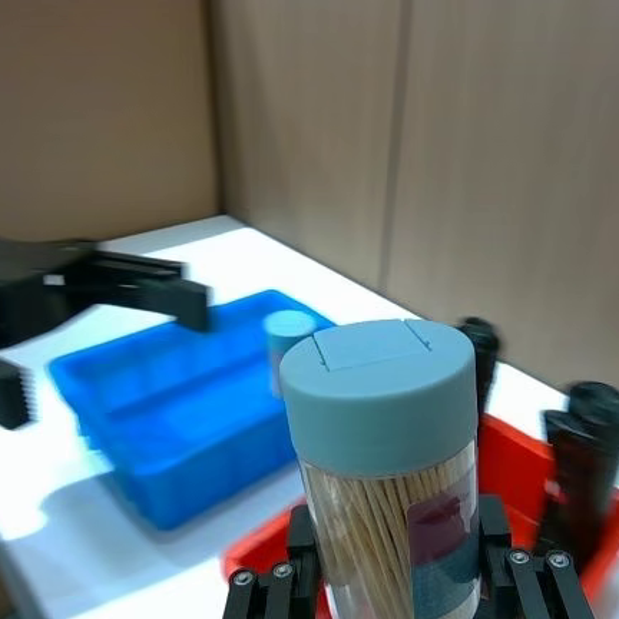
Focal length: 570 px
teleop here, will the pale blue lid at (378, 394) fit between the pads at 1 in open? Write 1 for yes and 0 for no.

0

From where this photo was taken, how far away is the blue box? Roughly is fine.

22 in

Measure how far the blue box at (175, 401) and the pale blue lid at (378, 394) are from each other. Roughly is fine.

19 in

